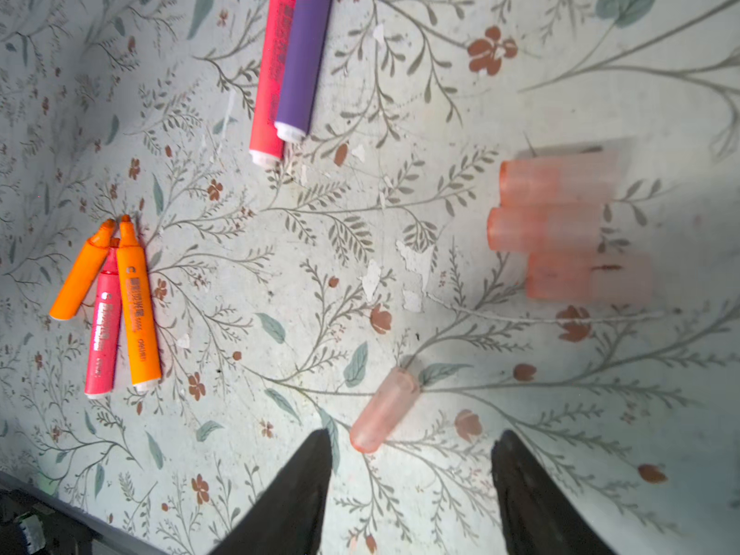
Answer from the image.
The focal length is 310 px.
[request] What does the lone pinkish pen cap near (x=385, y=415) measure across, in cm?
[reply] Looks like 1.5 centimetres.
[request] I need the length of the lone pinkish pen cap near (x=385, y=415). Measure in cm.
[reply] Approximately 3.9 centimetres.
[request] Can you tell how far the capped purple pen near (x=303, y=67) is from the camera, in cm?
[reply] Around 15.4 centimetres.
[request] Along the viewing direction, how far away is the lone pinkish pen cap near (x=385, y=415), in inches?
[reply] Looks like 5.3 inches.
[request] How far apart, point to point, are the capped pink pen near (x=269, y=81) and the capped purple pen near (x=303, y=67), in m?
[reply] roughly 0.021 metres
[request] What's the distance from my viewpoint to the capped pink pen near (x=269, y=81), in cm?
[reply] Somewhere near 16.1 centimetres.
